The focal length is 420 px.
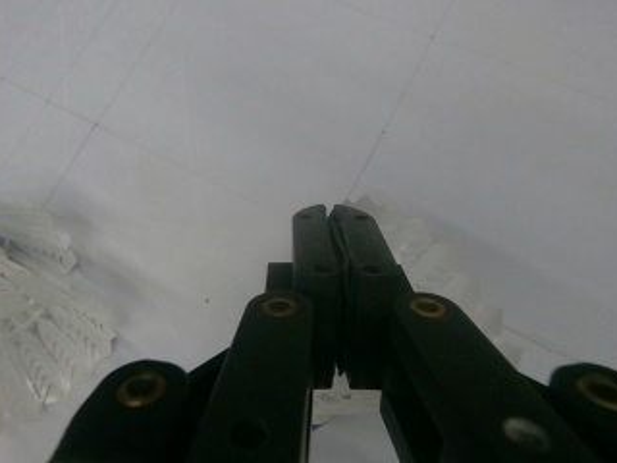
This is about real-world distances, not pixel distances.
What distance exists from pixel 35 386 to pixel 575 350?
0.208 m

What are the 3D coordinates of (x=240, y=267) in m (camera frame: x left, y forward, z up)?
(0.028, 0.170, -0.014)

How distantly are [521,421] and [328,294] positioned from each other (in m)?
0.040

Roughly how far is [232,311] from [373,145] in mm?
89

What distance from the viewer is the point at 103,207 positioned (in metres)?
0.181

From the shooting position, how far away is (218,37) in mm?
195

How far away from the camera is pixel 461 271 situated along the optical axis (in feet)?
0.532

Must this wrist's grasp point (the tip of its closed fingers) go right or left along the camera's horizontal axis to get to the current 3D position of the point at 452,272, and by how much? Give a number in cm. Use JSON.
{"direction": "right", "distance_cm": 4.9}

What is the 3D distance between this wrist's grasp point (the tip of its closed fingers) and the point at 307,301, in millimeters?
38

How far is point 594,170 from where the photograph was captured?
16.7cm

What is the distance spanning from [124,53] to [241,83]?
62mm

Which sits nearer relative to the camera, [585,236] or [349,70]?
[585,236]

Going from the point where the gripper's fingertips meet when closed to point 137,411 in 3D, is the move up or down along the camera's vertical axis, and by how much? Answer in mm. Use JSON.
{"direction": "down", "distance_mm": 17}

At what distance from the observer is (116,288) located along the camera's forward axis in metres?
0.172

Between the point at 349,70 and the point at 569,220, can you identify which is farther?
the point at 349,70

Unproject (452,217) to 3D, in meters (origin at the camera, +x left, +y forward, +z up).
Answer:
(-0.057, 0.167, 0.006)

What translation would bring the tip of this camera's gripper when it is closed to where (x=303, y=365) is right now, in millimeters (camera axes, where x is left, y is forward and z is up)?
(6, -51, -13)

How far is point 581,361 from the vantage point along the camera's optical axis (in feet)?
0.502

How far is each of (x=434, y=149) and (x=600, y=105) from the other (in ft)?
0.227

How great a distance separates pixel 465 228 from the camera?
0.166m

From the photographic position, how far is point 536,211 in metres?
0.166

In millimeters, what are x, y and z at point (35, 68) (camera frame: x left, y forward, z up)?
(134, 201, 80)

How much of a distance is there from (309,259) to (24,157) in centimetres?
17.1

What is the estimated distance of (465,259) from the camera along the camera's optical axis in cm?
16.3
